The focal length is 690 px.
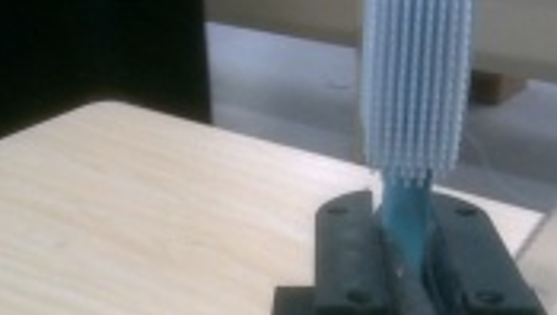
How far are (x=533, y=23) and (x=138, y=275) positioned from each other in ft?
4.22

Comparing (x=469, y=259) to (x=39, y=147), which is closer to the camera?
(x=469, y=259)

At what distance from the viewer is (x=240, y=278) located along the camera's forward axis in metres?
0.42

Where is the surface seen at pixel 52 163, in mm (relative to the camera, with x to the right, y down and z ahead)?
(-181, 6, 575)

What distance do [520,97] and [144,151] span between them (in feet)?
6.36

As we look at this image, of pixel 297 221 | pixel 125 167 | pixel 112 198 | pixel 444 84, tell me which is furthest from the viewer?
pixel 125 167

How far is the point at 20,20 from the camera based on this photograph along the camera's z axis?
1.45 metres

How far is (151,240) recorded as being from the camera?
1.533 feet

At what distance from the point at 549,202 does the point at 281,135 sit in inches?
31.30

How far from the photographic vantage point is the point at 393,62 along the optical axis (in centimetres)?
8.0

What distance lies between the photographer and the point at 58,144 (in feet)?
1.99

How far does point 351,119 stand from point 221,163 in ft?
5.38

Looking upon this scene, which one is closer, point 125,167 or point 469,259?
point 469,259

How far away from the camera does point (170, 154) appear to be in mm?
582

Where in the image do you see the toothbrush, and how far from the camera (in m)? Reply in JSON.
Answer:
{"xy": [418, 58], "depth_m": 0.080}

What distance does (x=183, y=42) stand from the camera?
4.756 ft

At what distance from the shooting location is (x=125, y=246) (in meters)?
0.46

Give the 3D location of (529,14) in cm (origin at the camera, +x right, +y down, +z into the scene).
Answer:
(54.7, -31.0, 148.4)
